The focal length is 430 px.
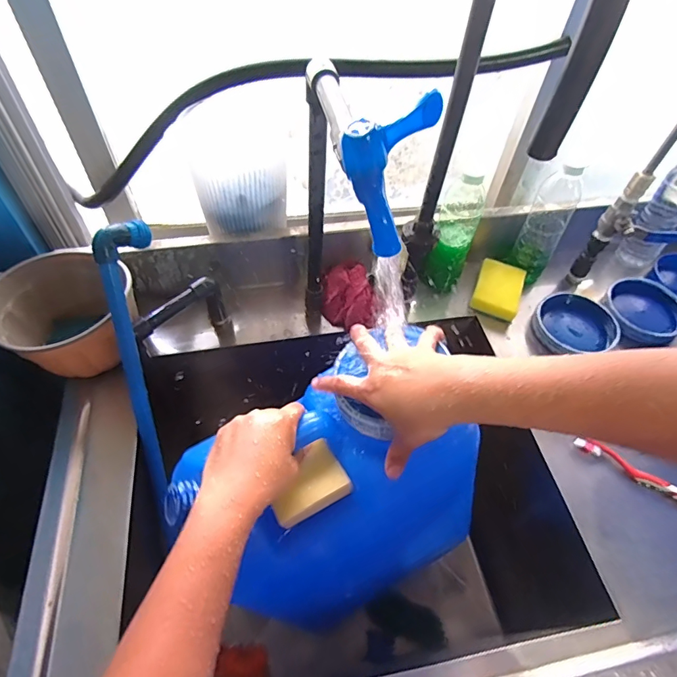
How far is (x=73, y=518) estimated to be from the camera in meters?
0.497

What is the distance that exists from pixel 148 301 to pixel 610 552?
712 millimetres

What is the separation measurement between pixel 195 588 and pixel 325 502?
14.0 cm

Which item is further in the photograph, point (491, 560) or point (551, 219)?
point (491, 560)

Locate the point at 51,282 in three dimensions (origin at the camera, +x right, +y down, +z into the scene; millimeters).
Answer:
(-404, -79, 604)

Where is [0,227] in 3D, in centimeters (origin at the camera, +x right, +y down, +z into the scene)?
(-45.2, -14.9, 57.1)

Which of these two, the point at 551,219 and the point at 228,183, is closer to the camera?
the point at 228,183

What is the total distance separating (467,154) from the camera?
0.747m

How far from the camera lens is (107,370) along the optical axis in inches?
23.84

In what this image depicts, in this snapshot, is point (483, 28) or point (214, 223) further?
point (214, 223)

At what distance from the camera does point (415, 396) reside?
34.1 cm

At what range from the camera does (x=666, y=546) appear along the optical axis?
0.519 m

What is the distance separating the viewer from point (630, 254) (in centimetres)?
77.6

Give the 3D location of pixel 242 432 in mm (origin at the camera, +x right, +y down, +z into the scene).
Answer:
(-87, 84, 387)

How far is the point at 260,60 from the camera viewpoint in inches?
23.40

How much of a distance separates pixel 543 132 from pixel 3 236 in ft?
2.164

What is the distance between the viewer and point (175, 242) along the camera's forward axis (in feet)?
2.067

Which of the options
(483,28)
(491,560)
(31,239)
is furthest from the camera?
(491,560)

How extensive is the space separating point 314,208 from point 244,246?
17.1 cm

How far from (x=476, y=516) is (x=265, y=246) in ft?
1.999

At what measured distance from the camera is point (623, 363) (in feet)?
0.906

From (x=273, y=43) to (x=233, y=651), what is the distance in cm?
89.9

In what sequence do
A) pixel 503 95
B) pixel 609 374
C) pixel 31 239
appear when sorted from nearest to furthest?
pixel 609 374 < pixel 31 239 < pixel 503 95
